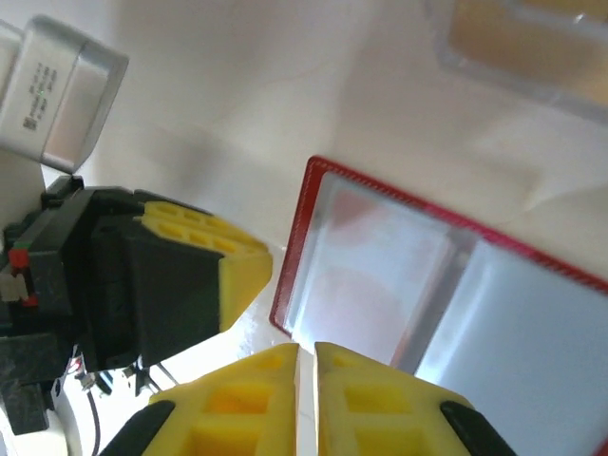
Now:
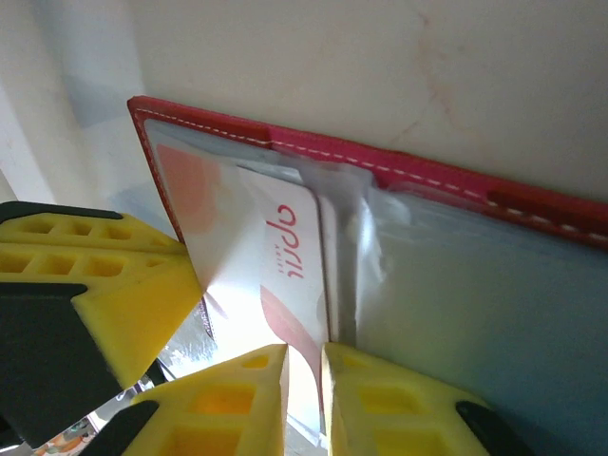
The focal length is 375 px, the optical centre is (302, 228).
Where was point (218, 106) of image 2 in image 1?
[384, 184]
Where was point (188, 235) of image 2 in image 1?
[322, 249]
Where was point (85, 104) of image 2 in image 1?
[233, 143]
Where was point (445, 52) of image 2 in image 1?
[529, 202]
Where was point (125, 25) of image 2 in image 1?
[327, 121]
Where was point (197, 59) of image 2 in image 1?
[382, 158]
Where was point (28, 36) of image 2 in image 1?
[193, 84]
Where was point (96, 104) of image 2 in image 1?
[249, 147]
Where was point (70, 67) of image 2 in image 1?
[235, 118]
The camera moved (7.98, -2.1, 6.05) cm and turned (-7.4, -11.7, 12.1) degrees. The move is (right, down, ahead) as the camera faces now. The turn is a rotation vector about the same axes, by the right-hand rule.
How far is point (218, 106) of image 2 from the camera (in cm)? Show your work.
Same point in image 1: (384, 184)
Lens distortion: small
Corrected for the turn = (384, 184) rotated by (7.4, 11.7, -12.1) degrees = (454, 103)
Parallax in x = 454 − 218 = 236 px
Pixels from centre = 454 − 302 = 152 px
Depth = (focal length × move right − pixels from centre × move ahead) / parallax = (375 × 7.98 − 152 × 6.05) / 236 = (2992.5 − 919.6) / 236 = 2072.9 / 236 = 8.8 cm
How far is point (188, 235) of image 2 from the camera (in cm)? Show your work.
Same point in image 1: (322, 249)
Lens distortion: small
Corrected for the turn = (322, 249) rotated by (7.4, 11.7, -12.1) degrees = (399, 187)
Parallax in x = 399 − 188 = 211 px
Pixels from centre = 399 − 302 = 97 px
Depth = (focal length × move right − pixels from centre × move ahead) / parallax = (375 × 7.98 − 97 × 6.05) / 211 = (2992.5 − 586.85) / 211 = 2405.65 / 211 = 11.4 cm
